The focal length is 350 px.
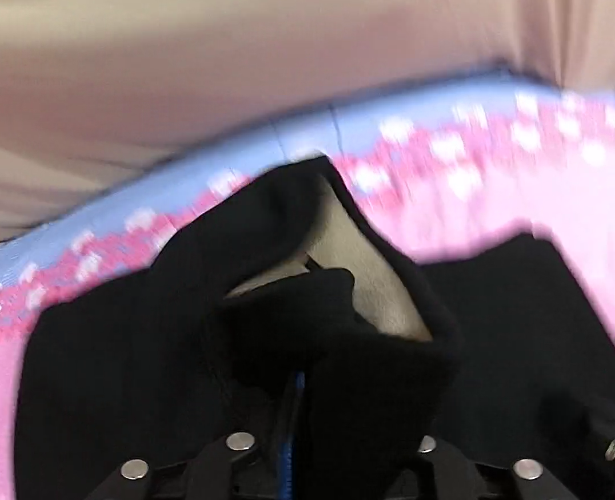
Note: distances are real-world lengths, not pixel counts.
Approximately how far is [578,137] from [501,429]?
0.374 m

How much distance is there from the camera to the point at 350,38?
0.309 metres

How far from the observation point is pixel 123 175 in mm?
423

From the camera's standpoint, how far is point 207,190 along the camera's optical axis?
14.51 inches

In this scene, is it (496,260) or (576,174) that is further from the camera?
(576,174)

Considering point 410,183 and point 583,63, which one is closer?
point 410,183

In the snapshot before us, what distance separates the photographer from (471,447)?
116 millimetres

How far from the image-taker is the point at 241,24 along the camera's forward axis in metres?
0.267

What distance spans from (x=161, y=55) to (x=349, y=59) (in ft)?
0.630

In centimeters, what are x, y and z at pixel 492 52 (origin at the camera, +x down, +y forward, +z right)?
(-27.4, 37.2, 24.2)

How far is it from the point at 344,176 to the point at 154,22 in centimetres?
23.3

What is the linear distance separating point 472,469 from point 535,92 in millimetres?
511

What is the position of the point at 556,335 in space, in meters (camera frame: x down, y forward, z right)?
(0.038, 0.130, 0.116)

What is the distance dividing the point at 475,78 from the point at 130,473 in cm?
54.5

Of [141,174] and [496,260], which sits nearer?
[496,260]

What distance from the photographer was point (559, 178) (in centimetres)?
26.2

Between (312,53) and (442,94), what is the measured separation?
0.605 feet

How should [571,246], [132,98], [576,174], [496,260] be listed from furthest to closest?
[132,98] > [576,174] > [571,246] > [496,260]

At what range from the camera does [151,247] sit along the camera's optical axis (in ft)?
1.052

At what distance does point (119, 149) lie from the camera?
379 mm

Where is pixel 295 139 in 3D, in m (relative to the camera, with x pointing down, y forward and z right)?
(-0.128, 0.392, -0.015)

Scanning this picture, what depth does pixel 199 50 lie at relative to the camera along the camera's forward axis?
279 mm

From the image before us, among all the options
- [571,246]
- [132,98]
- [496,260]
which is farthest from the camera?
[132,98]
